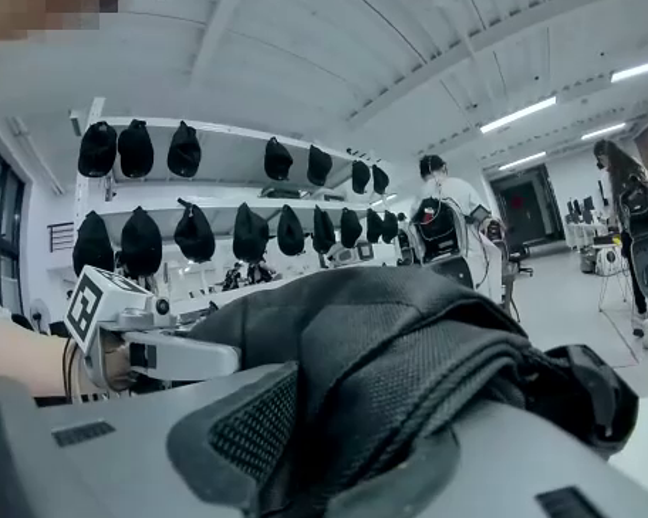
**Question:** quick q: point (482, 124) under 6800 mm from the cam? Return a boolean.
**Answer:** true

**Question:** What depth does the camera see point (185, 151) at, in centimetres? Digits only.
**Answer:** 76.1

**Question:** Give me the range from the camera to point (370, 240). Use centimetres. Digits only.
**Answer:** 153.3

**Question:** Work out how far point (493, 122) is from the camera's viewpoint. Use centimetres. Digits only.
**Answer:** 219.1

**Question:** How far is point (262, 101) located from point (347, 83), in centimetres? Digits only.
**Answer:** 91.6

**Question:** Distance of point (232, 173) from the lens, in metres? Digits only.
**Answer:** 1.394

